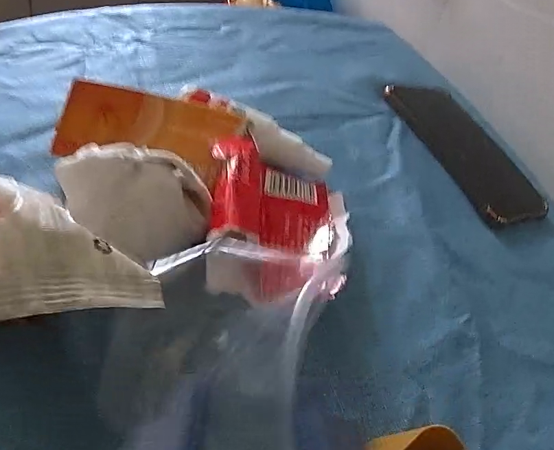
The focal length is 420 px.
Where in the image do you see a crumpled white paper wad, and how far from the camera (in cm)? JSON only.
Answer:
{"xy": [129, 205], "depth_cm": 15.6}

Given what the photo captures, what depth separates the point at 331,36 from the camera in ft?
1.363

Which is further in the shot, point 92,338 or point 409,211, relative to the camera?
point 409,211

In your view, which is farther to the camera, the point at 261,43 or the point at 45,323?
the point at 261,43

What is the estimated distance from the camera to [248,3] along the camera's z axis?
0.698 metres

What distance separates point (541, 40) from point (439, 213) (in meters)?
0.341

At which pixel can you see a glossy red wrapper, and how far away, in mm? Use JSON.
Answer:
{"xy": [273, 205], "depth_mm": 215}

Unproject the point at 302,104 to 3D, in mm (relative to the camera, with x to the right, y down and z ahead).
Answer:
(19, -89, 305)

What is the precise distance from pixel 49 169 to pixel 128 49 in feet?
0.517

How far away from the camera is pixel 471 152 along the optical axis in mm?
309

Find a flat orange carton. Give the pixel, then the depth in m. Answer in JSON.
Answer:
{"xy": [129, 122], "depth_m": 0.205}

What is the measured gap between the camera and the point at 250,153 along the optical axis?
0.191 metres

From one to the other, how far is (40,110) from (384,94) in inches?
10.63

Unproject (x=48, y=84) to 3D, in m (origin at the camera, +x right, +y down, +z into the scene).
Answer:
(-0.170, -0.112, 0.275)

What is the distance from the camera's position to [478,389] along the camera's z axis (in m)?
0.178

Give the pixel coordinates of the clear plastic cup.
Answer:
[225, 328]

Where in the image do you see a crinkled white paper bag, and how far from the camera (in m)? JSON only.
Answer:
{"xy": [33, 260], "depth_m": 0.104}

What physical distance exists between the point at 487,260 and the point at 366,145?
11.1 cm

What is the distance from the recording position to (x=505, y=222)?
0.264 meters

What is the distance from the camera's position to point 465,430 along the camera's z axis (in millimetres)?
163

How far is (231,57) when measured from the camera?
339mm

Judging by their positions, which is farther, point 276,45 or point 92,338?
point 276,45
